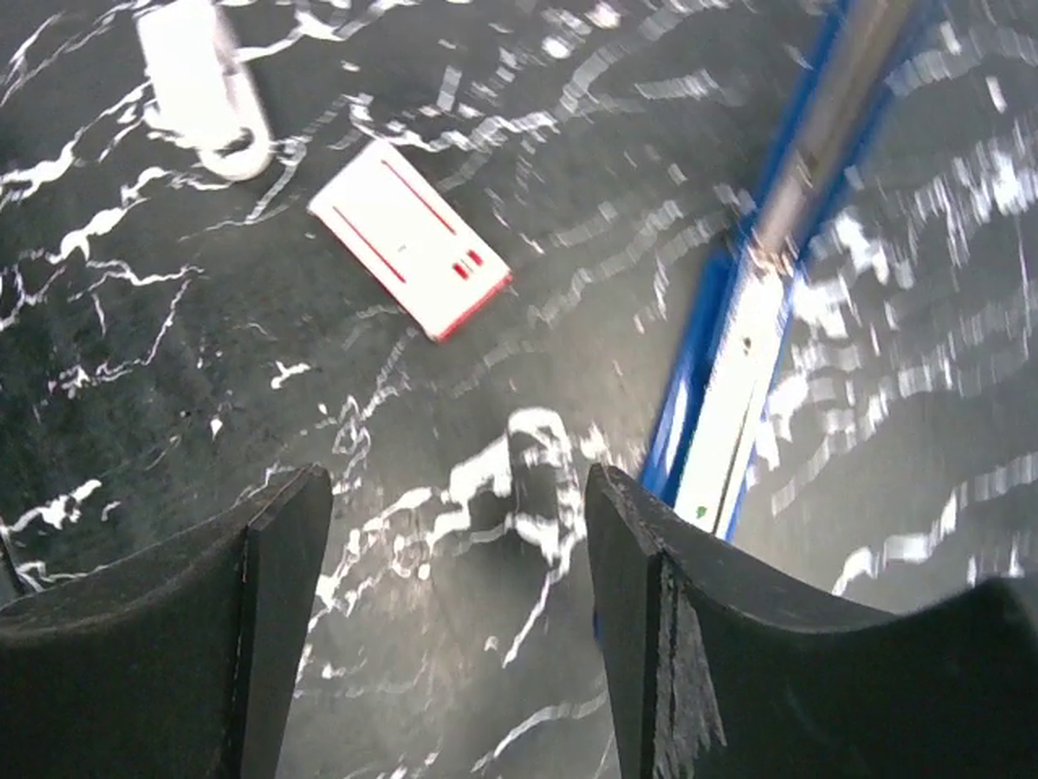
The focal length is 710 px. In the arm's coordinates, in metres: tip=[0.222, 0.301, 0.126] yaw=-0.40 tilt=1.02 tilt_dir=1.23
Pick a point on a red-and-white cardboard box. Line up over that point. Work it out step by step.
Red-and-white cardboard box: at (409, 239)
Spot straight below the gripper: (495, 487)
Gap right in the picture ≈ -0.028 m
Gap up in the picture ≈ 0.088 m
Picture right, in the arm's axes = (cos(yaw), sin(yaw)) = (cos(-0.40), sin(-0.40)) = (0.921, -0.389)
Picture up, in the arm's axes = (-sin(yaw), cos(yaw)) = (0.389, 0.921)
Move = gap right × picture right + gap up × picture up = -0.028 × (0.921, -0.389) + 0.088 × (0.389, 0.921) = (0.008, 0.092) m
New position = tip + move = (0.222, 0.301) + (0.008, 0.092) = (0.230, 0.393) m
Distance to move = √(0.008² + 0.092²) = 0.092 m
Lined up already (within 0.02 m)? 0.092 ≥ 0.02, so no
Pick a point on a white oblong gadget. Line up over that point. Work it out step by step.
White oblong gadget: at (201, 81)
Spot straight below the gripper: (495, 487)
Gap right in the picture ≈ -0.099 m
Gap up in the picture ≈ 0.141 m
Picture right, in the arm's axes = (cos(yaw), sin(yaw)) = (cos(-0.40), sin(-0.40)) = (0.921, -0.389)
Picture up, in the arm's axes = (-sin(yaw), cos(yaw)) = (0.389, 0.921)
Move = gap right × picture right + gap up × picture up = -0.099 × (0.921, -0.389) + 0.141 × (0.389, 0.921) = (-0.036, 0.168) m
New position = tip + move = (0.222, 0.301) + (-0.036, 0.168) = (0.186, 0.469) m
Distance to move = √((-0.036)² + 0.168²) = 0.172 m
Lined up already (within 0.02 m)? 0.172 ≥ 0.02, so no
